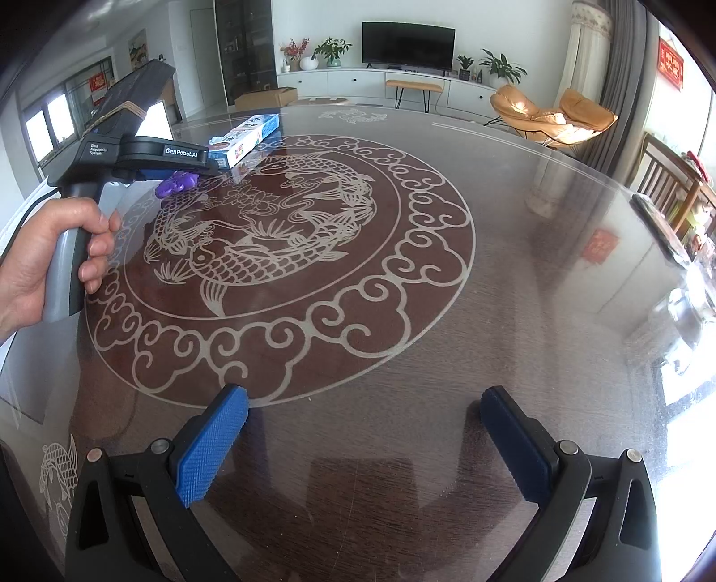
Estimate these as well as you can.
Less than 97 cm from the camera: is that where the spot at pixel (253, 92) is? nope
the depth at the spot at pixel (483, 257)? It's about 16.6 cm away.
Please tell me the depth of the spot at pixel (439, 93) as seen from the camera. Somewhere near 194.0 cm.
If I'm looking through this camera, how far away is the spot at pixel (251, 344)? 12.9 cm.
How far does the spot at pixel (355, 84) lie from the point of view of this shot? Depth: 209.4 cm.
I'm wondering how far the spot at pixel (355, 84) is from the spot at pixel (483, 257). I get 292.6 cm.
